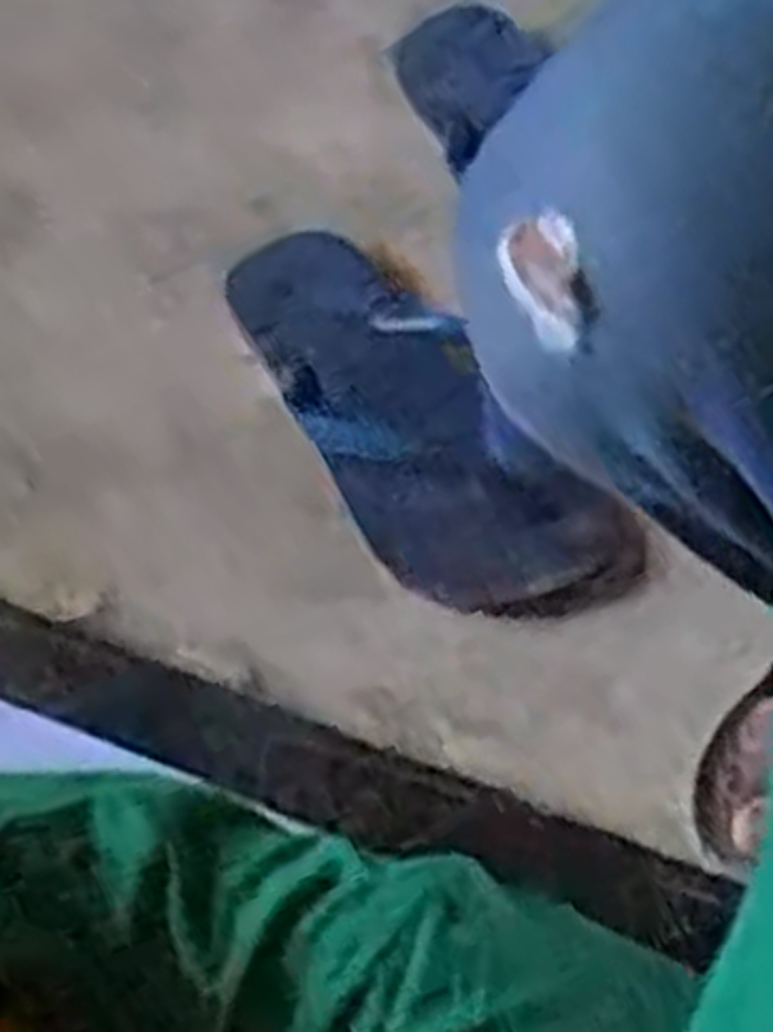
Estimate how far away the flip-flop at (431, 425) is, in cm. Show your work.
Endpoints: (254, 251), (573, 615)
True size ~ 23.5 cm
Size in the image = sqrt((573 - 254)**2 + (615 - 251)**2) = 484 px
Focal length ~ 1620 px
Depth = focal length * true size / size in the image = 1620 * 23.5 / 484 = 78.7 cm
